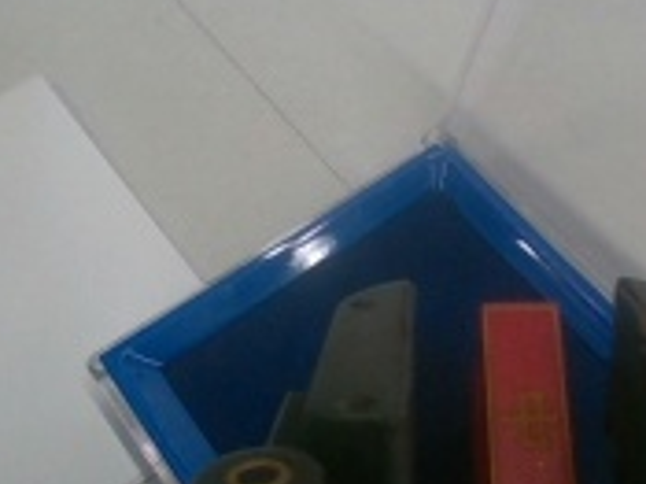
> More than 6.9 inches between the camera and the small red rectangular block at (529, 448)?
no
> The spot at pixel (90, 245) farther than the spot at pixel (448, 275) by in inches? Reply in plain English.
About 1.3 inches further away.
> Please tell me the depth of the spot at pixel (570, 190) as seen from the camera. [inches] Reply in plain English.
Roughly 7.1 inches.
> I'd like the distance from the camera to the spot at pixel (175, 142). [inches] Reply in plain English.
It's 8.0 inches away.
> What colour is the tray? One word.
Blue
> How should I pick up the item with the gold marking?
Grip it gently by its two long sides, taking care not to scratch the gold marking.
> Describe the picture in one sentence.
A blue tray with clear edges sits on a pale surface beside a white sheet, with a red block bearing a gold marking and dark gripper parts in view.
